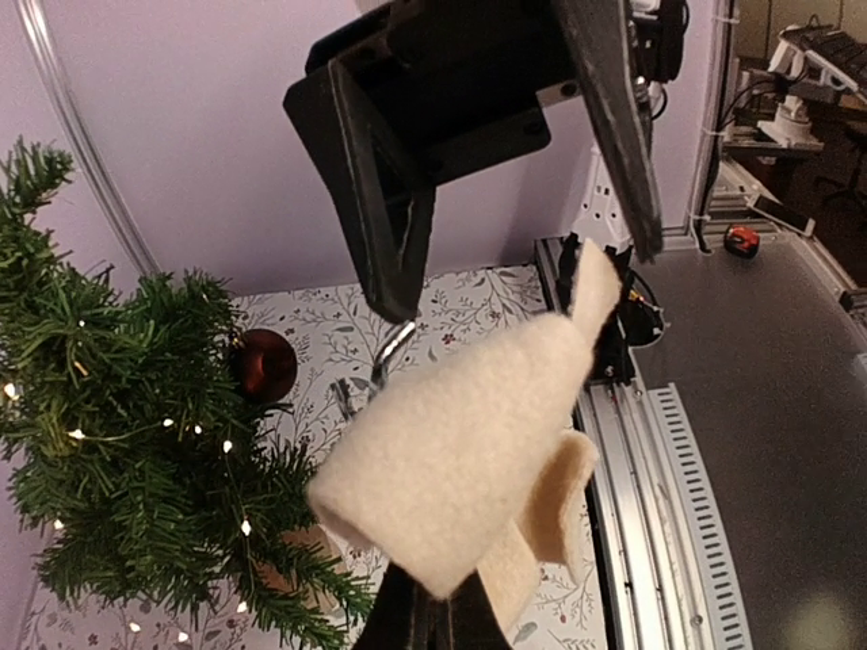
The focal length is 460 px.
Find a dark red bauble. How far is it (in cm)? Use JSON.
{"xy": [263, 362], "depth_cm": 26.0}
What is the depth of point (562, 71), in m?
0.140
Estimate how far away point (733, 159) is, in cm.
95.2
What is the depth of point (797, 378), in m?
0.479
